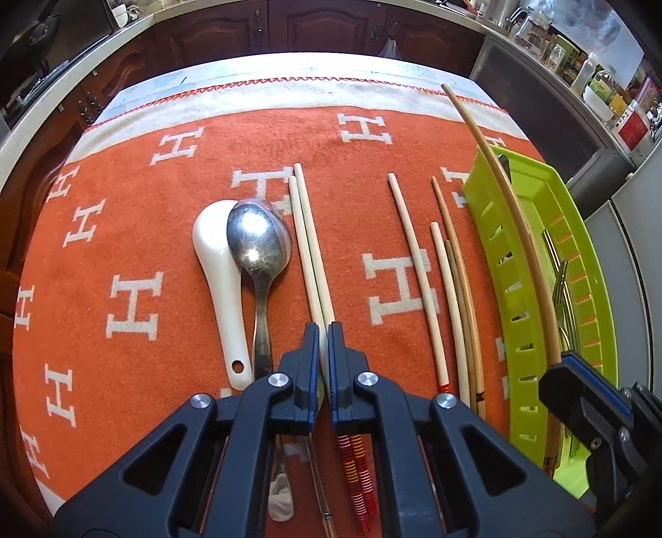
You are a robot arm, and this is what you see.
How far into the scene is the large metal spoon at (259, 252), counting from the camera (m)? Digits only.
0.134
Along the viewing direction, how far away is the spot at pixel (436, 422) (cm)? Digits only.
5.8
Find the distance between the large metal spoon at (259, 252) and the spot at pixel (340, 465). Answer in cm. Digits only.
12.7
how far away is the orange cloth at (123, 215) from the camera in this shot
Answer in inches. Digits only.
6.1
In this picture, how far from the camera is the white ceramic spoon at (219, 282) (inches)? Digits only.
5.0
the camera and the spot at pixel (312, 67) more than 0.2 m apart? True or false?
true
